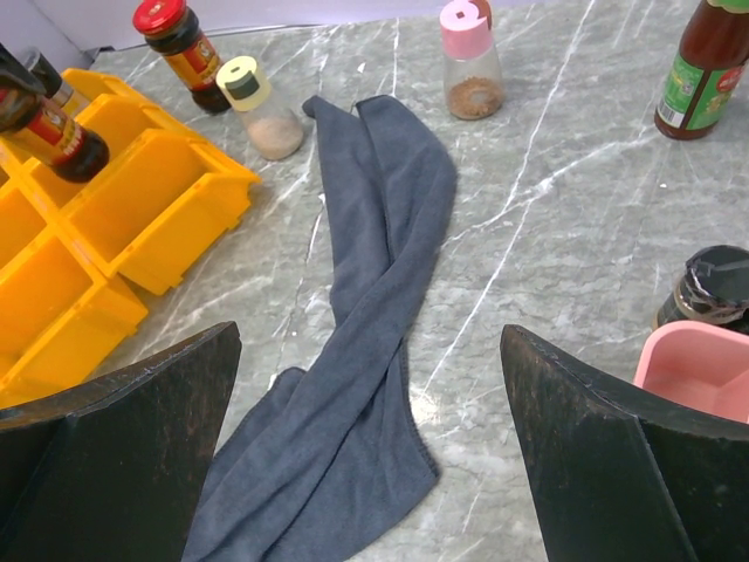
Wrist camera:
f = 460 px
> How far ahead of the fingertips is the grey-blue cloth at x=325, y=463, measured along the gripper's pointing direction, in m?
About 0.042 m along the axis.
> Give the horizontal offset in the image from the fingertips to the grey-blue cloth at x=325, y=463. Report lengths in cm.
4.2 cm to the left to line up with the grey-blue cloth at x=325, y=463.
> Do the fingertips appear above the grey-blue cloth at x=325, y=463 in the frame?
Yes.
